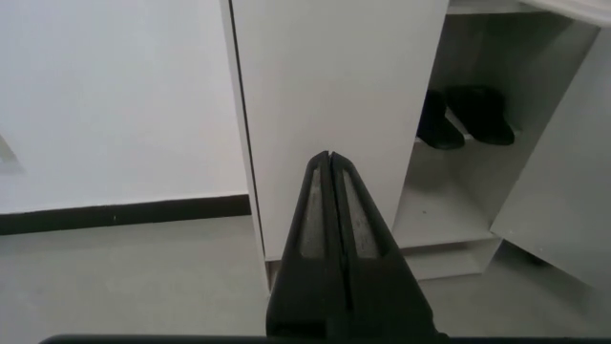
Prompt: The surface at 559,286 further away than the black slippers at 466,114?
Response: Yep

